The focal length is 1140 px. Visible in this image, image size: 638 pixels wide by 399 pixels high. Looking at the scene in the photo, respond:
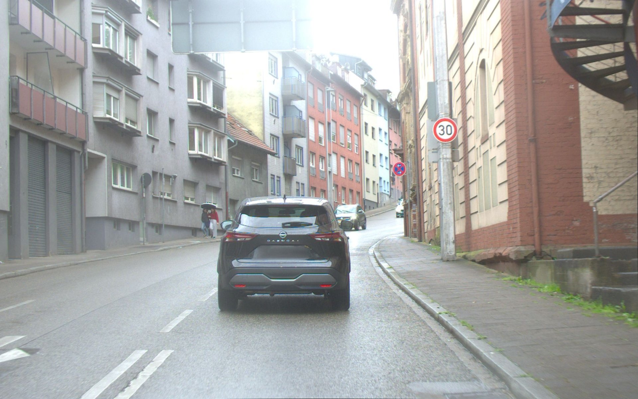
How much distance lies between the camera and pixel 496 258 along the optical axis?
23591mm

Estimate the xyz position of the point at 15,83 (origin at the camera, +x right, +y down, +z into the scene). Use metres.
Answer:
(-9.03, -3.32, 34.10)

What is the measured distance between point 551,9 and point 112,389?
12747mm

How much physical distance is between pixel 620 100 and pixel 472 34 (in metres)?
8.63

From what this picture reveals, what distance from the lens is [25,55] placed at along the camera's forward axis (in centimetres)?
3770

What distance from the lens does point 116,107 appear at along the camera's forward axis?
45.0 meters

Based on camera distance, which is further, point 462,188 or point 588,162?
point 462,188

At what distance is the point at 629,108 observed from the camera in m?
18.8

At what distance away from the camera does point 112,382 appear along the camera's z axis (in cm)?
1004

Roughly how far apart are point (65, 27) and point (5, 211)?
27.9 ft

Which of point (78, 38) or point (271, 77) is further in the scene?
point (271, 77)

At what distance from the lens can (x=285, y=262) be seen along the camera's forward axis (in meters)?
14.7

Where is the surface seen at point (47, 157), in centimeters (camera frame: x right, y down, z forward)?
(-898, -125, 3800)

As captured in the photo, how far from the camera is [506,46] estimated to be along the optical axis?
21.8 m

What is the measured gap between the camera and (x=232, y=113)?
213ft

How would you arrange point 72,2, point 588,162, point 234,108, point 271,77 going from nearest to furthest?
point 588,162 < point 72,2 < point 234,108 < point 271,77

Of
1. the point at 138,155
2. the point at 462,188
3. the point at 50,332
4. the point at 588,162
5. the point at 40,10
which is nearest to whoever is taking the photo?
the point at 50,332

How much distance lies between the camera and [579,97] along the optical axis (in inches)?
775

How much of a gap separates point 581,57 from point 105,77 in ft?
96.7

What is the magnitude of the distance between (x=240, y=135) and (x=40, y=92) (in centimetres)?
3097

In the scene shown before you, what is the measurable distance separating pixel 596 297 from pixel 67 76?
102 feet

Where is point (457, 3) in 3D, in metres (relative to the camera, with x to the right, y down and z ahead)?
(3.82, -5.19, 31.01)
